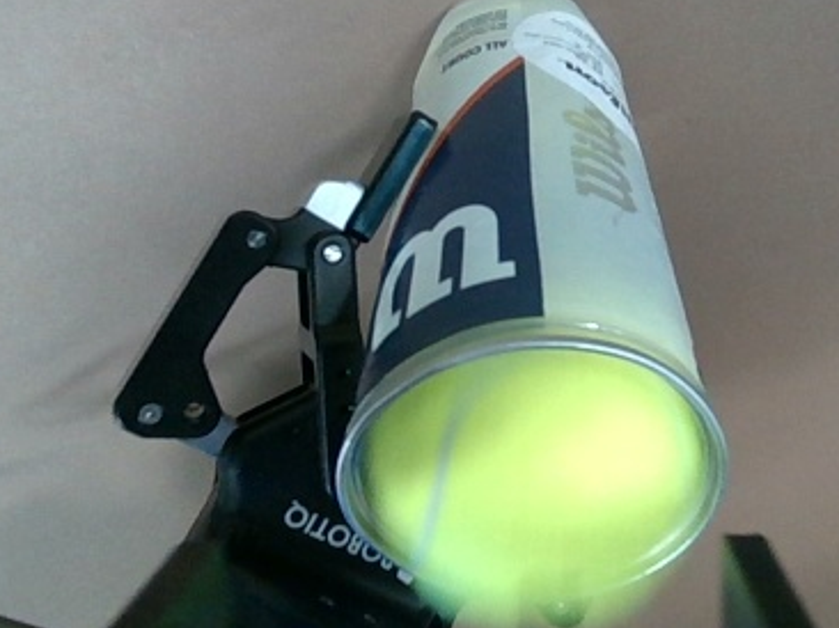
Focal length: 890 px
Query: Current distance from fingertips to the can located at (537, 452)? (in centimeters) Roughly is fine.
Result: Approximately 3 centimeters.
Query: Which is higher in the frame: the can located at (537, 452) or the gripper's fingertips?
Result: The can located at (537, 452).
